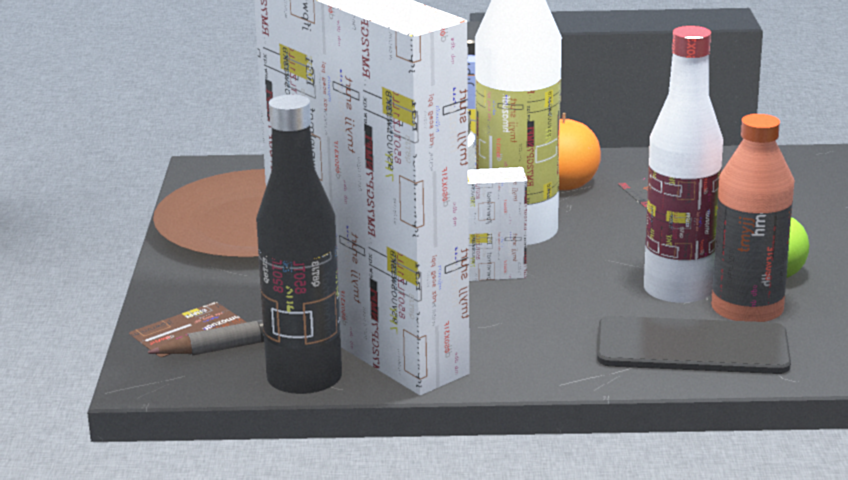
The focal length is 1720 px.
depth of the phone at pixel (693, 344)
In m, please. 1.38 m
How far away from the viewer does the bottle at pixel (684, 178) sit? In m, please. 1.41 m
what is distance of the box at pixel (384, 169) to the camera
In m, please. 1.28 m
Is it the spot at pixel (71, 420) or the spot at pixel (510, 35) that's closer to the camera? The spot at pixel (510, 35)
